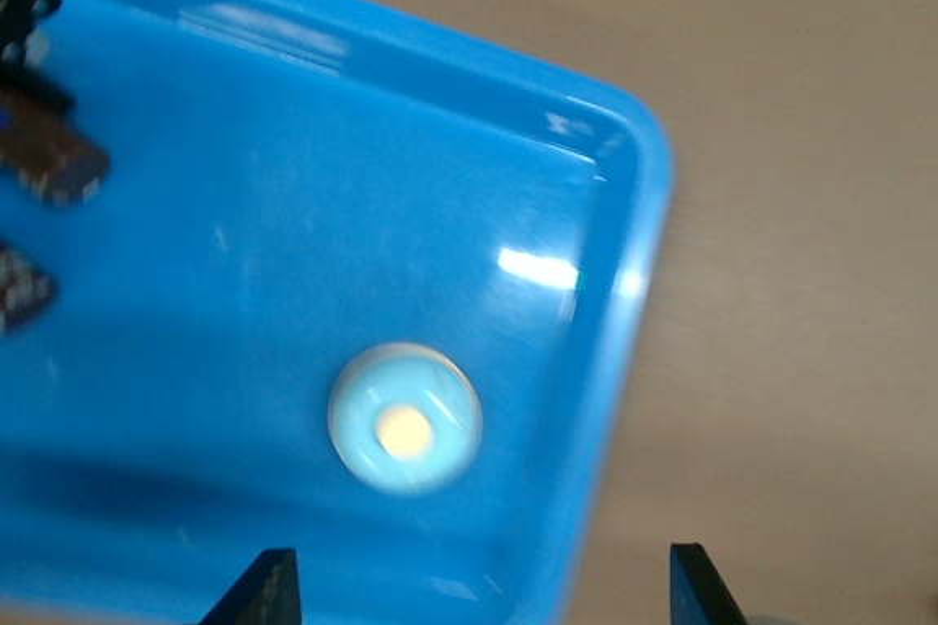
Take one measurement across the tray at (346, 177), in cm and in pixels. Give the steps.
True span ≈ 25.7 cm
Edges: (35, 262), (628, 352)
Span in pixels = √((628 − 35)² + (352 − 262)²) = 600 px
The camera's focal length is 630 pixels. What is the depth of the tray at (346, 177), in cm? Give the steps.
Distance = focal length × true span / span in pixels = 630 × 25.7 / 600 = 27.0 cm
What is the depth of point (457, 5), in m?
0.293
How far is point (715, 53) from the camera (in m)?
0.316
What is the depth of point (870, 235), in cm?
33.5
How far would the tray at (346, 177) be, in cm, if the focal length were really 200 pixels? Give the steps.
Distance = focal length × true span / span in pixels = 200 × 25.7 / 600 = 8.6 cm
